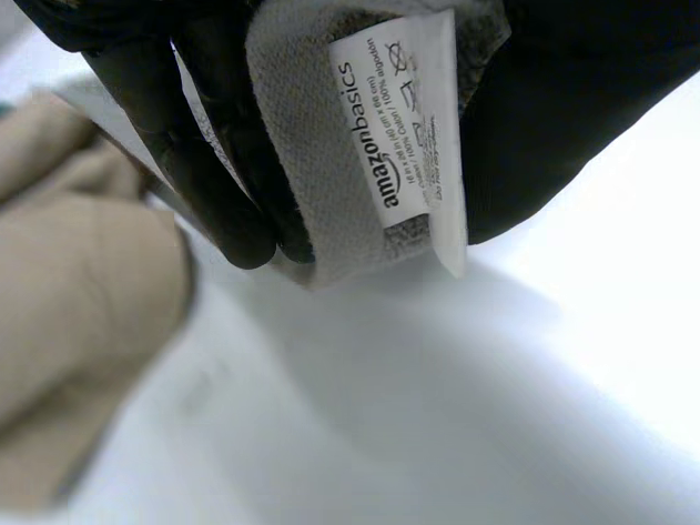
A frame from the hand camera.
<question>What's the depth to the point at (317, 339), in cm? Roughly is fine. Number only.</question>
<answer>17</answer>
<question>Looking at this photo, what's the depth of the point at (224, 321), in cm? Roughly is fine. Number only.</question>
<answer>19</answer>
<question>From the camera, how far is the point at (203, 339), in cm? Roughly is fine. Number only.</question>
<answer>19</answer>
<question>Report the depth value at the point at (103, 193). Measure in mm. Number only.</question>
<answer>228</answer>
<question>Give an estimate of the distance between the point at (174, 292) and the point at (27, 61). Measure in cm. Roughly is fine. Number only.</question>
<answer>42</answer>
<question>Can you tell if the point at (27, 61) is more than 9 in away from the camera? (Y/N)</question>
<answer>Y</answer>
